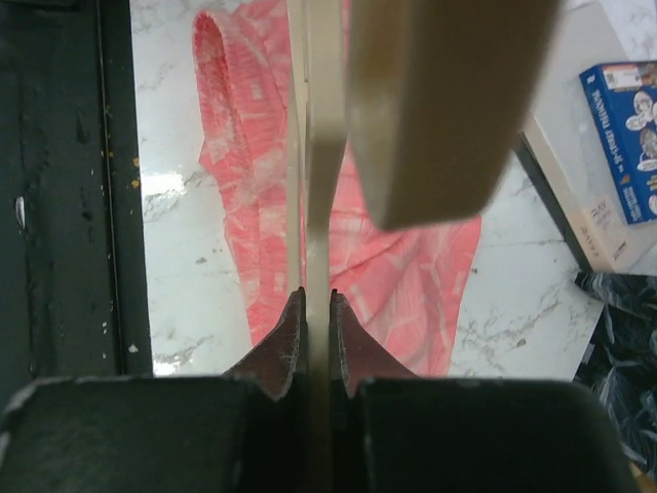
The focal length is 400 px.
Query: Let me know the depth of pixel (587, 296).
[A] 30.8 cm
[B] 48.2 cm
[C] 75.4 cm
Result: B
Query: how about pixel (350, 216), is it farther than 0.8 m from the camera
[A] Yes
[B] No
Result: B
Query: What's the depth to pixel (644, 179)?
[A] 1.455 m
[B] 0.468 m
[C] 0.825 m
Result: B
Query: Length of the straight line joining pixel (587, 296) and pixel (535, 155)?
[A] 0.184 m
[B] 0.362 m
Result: A
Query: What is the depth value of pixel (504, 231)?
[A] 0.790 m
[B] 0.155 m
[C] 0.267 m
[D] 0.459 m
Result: D
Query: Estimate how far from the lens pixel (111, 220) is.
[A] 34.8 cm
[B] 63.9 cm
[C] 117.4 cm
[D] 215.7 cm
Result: A
